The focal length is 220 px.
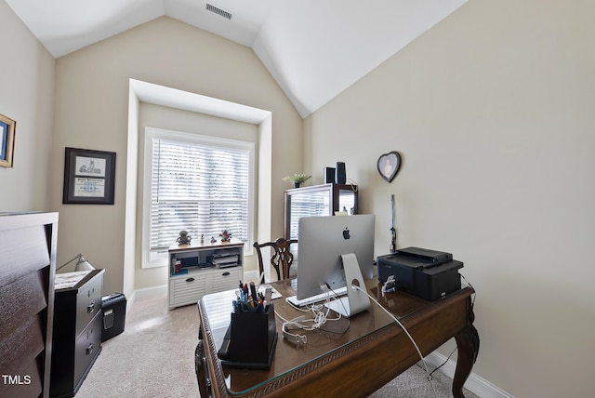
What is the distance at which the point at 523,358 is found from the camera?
1312 millimetres

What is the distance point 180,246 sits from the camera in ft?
9.14

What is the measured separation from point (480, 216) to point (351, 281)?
1.13 meters

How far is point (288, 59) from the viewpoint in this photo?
287cm

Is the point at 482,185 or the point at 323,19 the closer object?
the point at 482,185

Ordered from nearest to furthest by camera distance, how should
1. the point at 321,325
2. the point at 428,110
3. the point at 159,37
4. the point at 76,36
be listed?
the point at 321,325 → the point at 428,110 → the point at 76,36 → the point at 159,37

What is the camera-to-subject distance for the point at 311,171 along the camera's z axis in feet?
10.8

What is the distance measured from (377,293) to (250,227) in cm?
276

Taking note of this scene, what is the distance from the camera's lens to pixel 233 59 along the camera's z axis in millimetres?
3035

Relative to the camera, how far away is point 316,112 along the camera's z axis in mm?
3215

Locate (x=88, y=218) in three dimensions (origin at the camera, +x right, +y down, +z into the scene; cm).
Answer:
(-219, 21, 226)

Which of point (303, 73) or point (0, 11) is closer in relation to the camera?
point (0, 11)

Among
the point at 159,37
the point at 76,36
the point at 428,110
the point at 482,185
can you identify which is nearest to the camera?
the point at 482,185

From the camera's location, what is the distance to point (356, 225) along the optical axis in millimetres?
1143

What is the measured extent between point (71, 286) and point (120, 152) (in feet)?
4.84

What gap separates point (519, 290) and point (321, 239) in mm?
1355

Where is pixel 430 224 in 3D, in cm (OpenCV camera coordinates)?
(109, 21, 176)

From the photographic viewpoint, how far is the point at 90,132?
228cm

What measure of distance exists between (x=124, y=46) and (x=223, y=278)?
301 centimetres

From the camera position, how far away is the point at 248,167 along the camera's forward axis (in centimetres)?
371

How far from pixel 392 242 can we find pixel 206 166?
2845 millimetres

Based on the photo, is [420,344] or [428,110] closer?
[420,344]

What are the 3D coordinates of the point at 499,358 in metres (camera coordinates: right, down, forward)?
(1.32, 1.04, 1.41)
